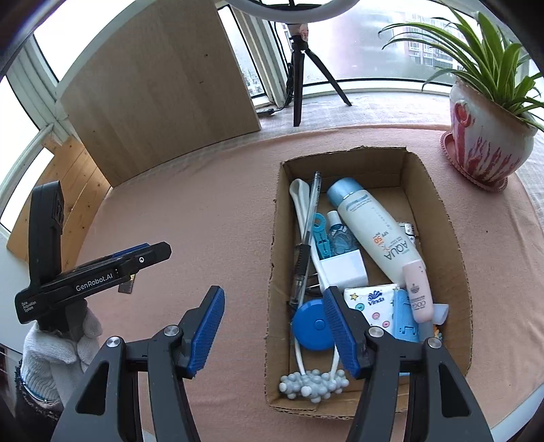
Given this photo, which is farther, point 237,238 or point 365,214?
point 237,238

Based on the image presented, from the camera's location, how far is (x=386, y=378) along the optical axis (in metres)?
0.048

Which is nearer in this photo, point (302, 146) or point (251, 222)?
point (251, 222)

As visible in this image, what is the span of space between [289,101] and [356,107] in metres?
0.165

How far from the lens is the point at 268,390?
0.420 ft

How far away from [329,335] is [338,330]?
0.318 ft

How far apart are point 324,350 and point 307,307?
1.94 inches

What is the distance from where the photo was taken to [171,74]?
1.011 ft

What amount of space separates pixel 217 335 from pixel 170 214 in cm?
24.4

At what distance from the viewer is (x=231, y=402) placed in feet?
0.584

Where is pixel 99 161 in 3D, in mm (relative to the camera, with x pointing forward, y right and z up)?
(474, -563, 242)

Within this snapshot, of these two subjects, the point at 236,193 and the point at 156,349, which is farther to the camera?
the point at 236,193

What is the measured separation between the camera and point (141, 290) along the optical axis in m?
0.293

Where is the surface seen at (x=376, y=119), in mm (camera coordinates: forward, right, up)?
(341, 210, 238)

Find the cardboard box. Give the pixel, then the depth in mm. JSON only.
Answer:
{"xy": [452, 239], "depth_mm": 139}

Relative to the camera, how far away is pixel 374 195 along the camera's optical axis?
0.249 metres

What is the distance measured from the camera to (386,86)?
0.382 m

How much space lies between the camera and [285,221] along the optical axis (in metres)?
0.224
